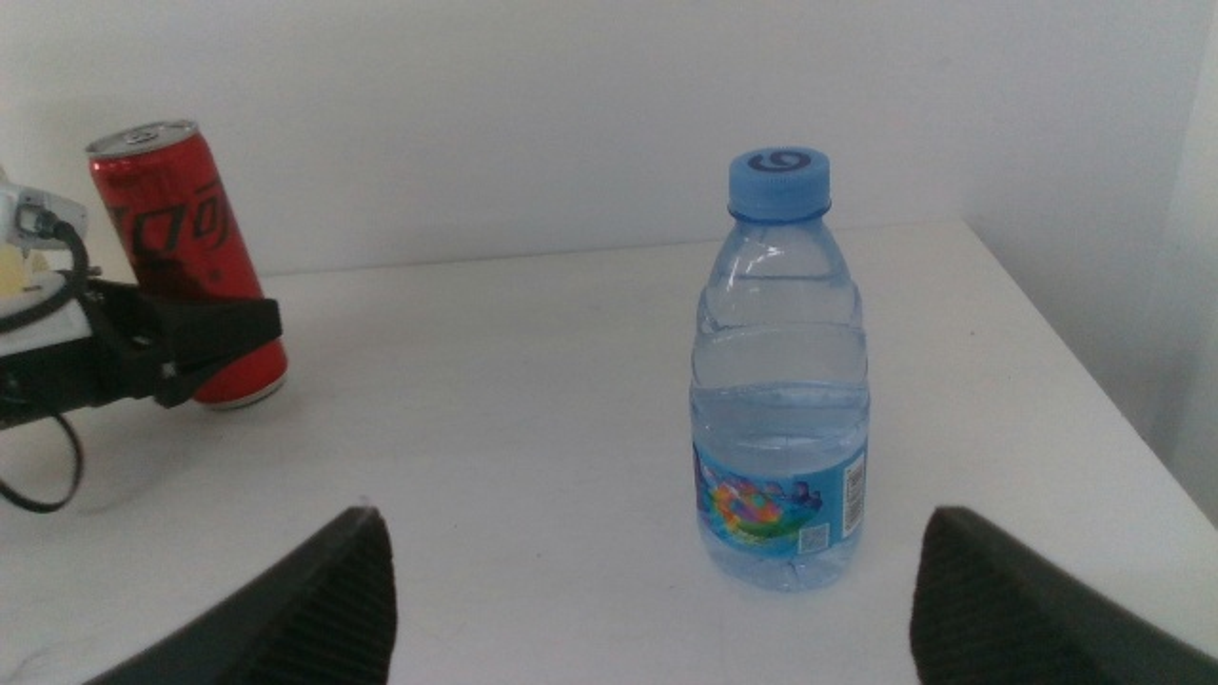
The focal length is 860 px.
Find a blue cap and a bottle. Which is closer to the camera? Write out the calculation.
Blue cap: at (775, 174), depth ≈ 25.2 cm
Bottle: at (781, 396), depth ≈ 28.6 cm
Comparison: 25.2 < 28.6
Closer to the camera: blue cap
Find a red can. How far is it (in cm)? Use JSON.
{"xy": [155, 172], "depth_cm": 41.5}
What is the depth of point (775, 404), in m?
0.29
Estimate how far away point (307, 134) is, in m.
0.61
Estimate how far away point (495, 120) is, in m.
0.60
